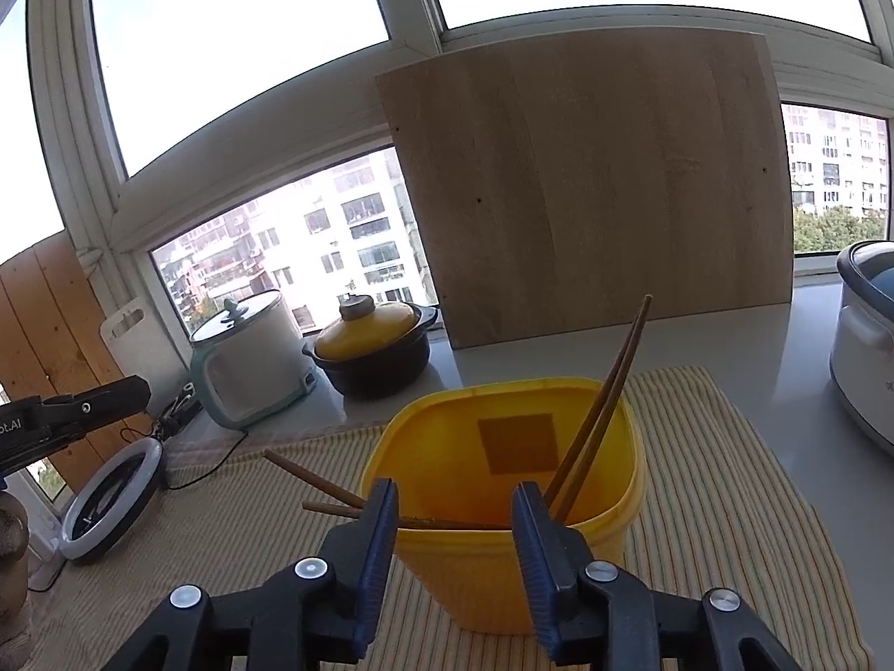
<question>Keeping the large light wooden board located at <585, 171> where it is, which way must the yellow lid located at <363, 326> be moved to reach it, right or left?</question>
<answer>Right</answer>
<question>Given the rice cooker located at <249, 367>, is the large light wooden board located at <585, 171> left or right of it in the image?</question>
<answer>Right</answer>
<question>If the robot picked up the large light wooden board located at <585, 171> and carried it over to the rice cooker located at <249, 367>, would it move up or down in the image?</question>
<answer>Down</answer>
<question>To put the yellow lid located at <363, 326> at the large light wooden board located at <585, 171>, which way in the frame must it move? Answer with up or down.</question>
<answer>Up</answer>
